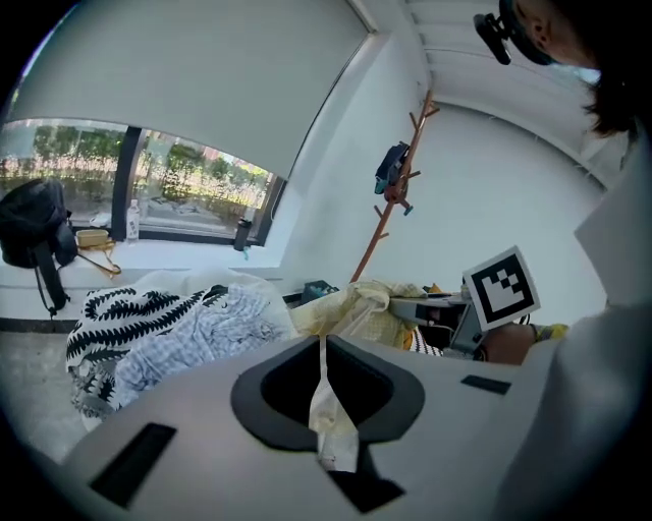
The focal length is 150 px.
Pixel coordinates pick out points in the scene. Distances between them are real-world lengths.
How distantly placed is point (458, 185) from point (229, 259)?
6.600 feet

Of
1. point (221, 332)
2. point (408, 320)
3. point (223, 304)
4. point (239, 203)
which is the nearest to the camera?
point (408, 320)

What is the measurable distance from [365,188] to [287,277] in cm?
100.4

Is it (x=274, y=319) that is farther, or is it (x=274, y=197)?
(x=274, y=197)

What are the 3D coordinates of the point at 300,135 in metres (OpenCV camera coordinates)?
(-0.144, -0.808, 0.824)

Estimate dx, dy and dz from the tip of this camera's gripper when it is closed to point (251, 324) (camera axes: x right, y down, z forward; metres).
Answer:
(-0.222, 0.136, 0.309)

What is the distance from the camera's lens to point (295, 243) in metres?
1.009

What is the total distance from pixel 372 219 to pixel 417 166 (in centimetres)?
77.6

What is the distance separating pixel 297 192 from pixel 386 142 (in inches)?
40.22

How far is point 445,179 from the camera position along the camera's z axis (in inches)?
46.49

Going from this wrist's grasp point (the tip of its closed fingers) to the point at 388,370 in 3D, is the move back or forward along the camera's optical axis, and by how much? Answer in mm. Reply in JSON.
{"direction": "back", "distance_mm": 50}

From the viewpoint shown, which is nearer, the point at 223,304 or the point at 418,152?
the point at 223,304

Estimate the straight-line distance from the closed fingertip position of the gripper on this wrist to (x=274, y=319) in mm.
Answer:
500

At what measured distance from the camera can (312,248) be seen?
3.824ft

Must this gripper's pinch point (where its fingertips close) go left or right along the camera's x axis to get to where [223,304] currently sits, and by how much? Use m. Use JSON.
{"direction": "left", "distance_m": 0.334}

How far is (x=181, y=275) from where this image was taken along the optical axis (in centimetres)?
48.1

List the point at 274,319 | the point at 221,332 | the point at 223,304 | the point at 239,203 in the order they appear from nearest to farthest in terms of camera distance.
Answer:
the point at 221,332 → the point at 223,304 → the point at 274,319 → the point at 239,203

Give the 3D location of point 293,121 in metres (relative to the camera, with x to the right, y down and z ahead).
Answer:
(-0.174, -0.855, 0.740)

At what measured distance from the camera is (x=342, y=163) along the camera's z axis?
3.065 ft

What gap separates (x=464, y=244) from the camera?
111.4 cm

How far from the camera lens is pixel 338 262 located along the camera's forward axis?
5.095ft

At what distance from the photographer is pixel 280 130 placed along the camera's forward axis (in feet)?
2.370

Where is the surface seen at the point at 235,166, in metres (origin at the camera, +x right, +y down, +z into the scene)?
(-0.530, -0.582, 0.782)

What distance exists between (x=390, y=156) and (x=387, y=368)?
86.5 centimetres

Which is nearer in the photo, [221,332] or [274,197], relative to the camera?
[221,332]

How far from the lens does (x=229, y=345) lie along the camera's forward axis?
353 millimetres

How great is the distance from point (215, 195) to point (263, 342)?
2.928ft
